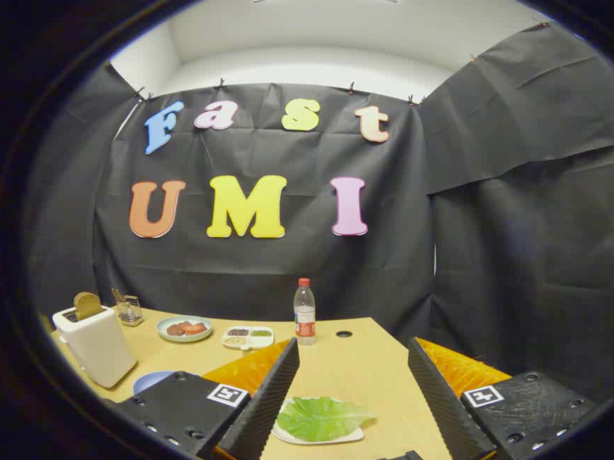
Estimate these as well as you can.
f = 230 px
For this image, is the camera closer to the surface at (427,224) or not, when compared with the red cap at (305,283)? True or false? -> False
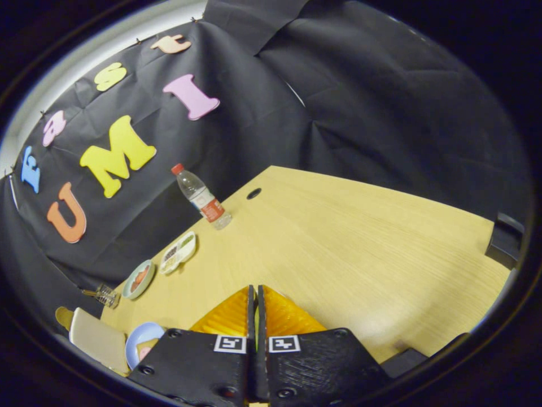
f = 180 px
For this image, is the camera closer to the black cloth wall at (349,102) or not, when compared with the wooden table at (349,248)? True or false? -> False
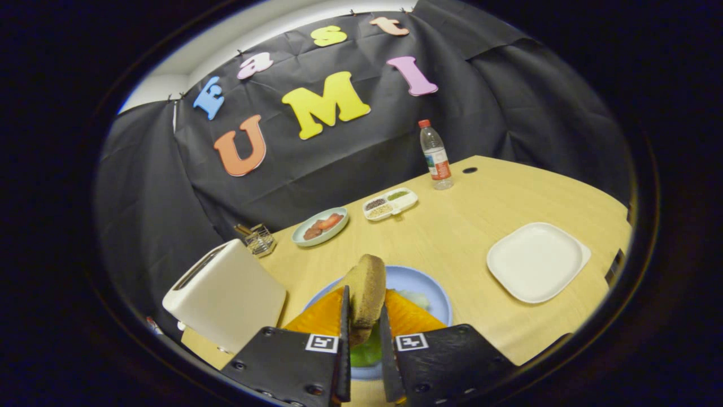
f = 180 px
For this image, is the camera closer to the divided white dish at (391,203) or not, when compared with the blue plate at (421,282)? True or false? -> False
